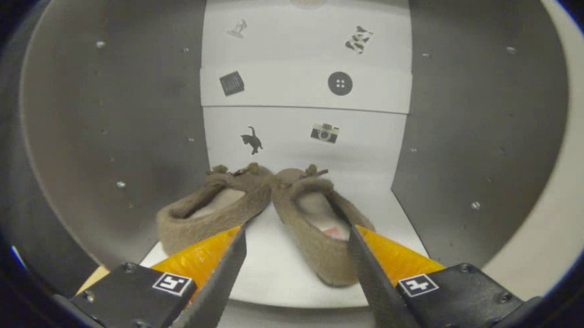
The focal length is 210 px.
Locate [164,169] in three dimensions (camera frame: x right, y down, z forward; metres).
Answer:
(-0.171, 0.012, 0.249)

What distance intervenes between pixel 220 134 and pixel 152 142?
0.141 m

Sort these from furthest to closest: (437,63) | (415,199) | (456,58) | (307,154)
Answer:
(307,154)
(415,199)
(437,63)
(456,58)

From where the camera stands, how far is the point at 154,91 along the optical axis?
8.22 inches

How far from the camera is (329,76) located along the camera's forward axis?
294 millimetres

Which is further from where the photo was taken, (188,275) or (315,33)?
(315,33)

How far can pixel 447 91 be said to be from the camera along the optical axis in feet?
0.592

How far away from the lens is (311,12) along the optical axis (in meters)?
0.249

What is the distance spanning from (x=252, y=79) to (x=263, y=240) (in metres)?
0.268

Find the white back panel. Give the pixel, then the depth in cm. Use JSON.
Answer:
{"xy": [303, 45], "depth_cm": 27.6}

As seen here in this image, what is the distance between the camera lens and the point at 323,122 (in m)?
0.327

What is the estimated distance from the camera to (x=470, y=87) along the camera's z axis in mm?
137

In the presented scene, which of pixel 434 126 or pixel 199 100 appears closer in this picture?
pixel 434 126

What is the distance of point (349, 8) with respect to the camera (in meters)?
0.238

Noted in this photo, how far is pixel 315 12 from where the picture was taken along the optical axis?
248 millimetres

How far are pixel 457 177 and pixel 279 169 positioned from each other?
27.6 centimetres

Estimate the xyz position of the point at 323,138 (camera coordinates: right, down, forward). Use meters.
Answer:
(0.051, -0.046, 0.338)

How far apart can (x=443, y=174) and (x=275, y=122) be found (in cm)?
25.7
